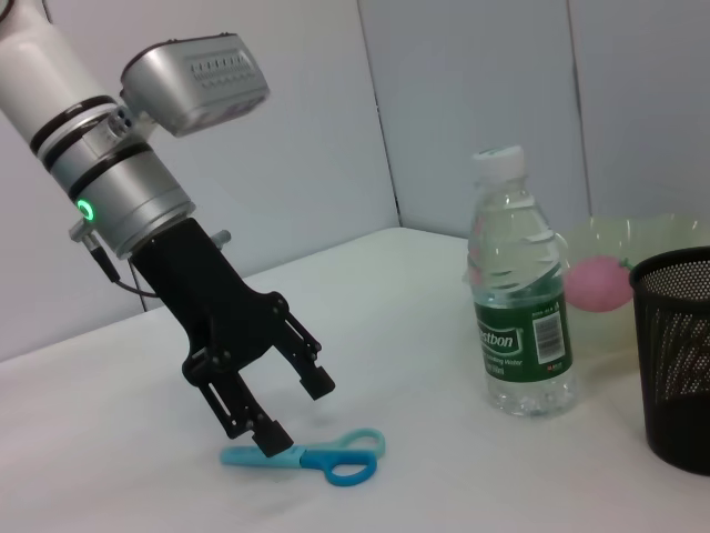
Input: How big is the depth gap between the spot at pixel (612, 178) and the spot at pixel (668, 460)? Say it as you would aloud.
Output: twenty-eight centimetres
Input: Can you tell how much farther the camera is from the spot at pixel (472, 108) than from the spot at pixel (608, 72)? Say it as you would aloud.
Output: nineteen centimetres
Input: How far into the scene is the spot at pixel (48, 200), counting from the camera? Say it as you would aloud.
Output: eighty-three centimetres
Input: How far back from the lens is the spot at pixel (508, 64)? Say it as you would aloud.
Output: seventy-four centimetres
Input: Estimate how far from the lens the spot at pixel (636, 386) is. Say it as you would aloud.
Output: forty-seven centimetres
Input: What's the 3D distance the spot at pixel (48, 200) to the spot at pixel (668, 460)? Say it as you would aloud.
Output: seventy-four centimetres
